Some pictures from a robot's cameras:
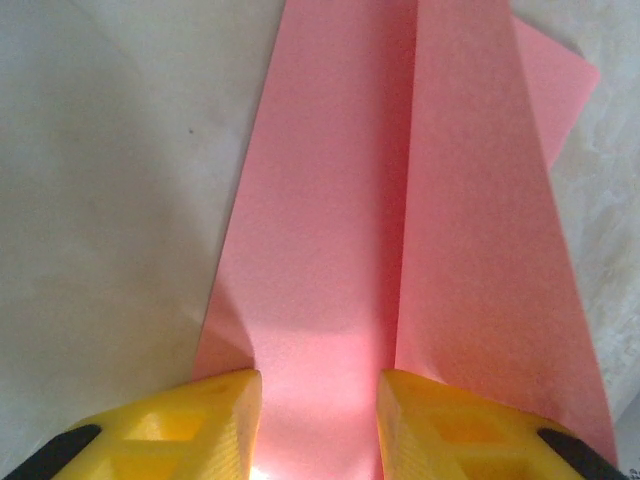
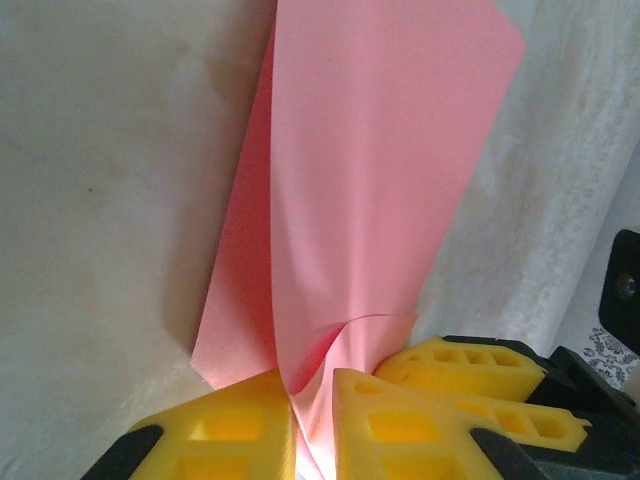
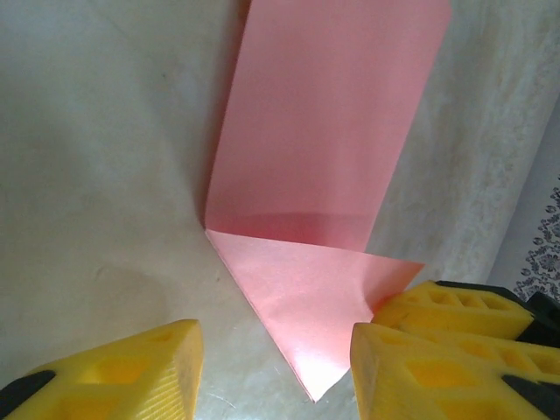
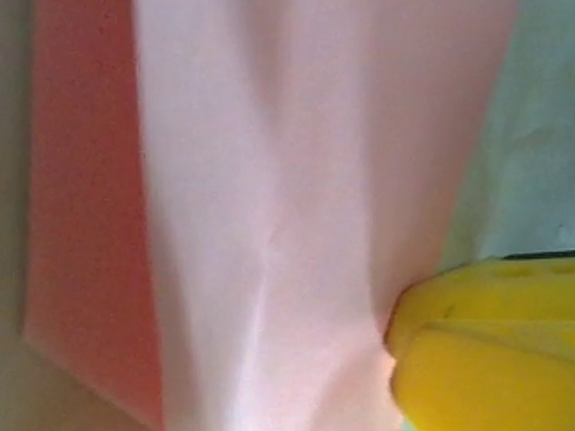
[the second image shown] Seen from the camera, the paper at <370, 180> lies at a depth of 10.6 cm.
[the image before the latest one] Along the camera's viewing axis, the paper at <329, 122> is 12.4 cm out.
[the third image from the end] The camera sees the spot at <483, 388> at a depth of 14.8 cm.
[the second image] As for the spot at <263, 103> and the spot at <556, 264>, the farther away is the spot at <556, 264>.
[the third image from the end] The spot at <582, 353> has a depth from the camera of 60.4 cm.
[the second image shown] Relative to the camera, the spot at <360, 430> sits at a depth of 6.3 cm.
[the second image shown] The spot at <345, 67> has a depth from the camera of 8.5 cm.
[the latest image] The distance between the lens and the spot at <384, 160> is 12.6 cm.
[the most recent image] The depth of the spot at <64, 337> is 8.5 cm.
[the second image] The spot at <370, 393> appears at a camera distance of 7.7 cm.
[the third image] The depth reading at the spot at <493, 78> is 25.9 cm.
